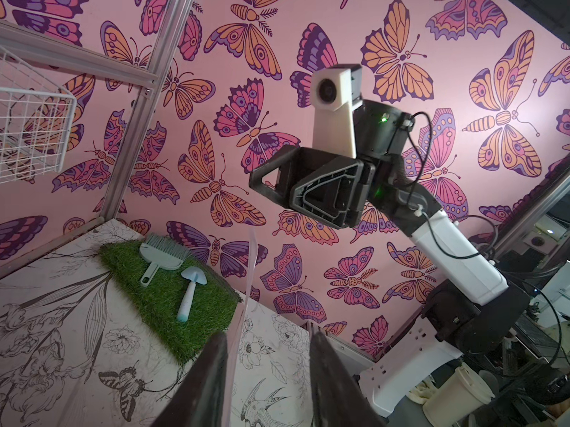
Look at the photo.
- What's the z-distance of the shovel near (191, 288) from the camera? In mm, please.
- 598 millimeters
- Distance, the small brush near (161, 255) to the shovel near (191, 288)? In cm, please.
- 13.0 centimeters
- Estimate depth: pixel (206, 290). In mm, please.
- 644 millimeters
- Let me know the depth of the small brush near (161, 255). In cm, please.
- 64.3 centimeters
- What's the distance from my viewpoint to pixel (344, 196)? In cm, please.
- 23.9 centimeters
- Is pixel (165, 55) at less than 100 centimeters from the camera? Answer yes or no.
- Yes
